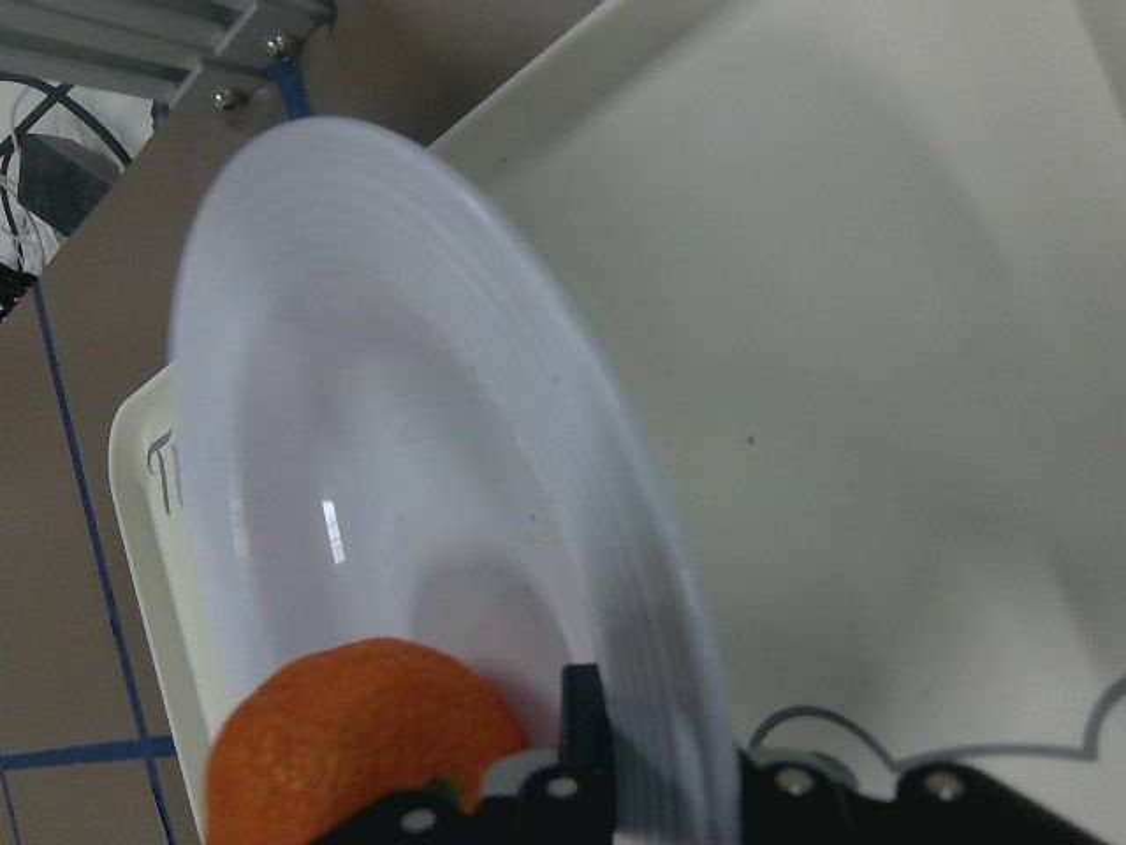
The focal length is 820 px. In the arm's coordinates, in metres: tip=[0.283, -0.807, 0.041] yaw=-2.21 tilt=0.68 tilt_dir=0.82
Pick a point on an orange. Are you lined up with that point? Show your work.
Orange: at (358, 722)
Going straight down, the gripper lands at: (715, 666)
Error right in the image ≈ -0.046 m
Error up in the image ≈ -0.002 m
Image right, in the arm's axes = (cos(yaw), sin(yaw)) = (cos(-2.21), sin(-2.21)) = (-0.597, -0.803)
Image up, in the arm's axes = (-sin(yaw), cos(yaw)) = (0.803, -0.597)
Move = error right × image right + error up × image up = -0.046 × (-0.597, -0.803) + (-0.002) × (0.803, -0.597) = (0.026, 0.038) m
New position = tip + move = (0.283, -0.807) + (0.026, 0.038) = (0.309, -0.769) m
Length of the move = √(0.026² + 0.038²) = 0.046 m
Lined up (within 0.02 m)? 0.046 ≥ 0.02, so no
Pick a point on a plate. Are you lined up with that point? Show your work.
Plate: at (416, 462)
Going straight down, the gripper lands at: (715, 666)
Error right in the image ≈ -0.067 m
Error up in the image ≈ 0.048 m
Image right, in the arm's axes = (cos(yaw), sin(yaw)) = (cos(-2.21), sin(-2.21)) = (-0.597, -0.803)
Image up, in the arm's axes = (-sin(yaw), cos(yaw)) = (0.803, -0.597)
Move = error right × image right + error up × image up = -0.067 × (-0.597, -0.803) + 0.048 × (0.803, -0.597) = (0.079, 0.025) m
New position = tip + move = (0.283, -0.807) + (0.079, 0.025) = (0.362, -0.782) m
Length of the move = √(0.079² + 0.025²) = 0.083 m
Lined up (within 0.02 m)? 0.083 ≥ 0.02, so no
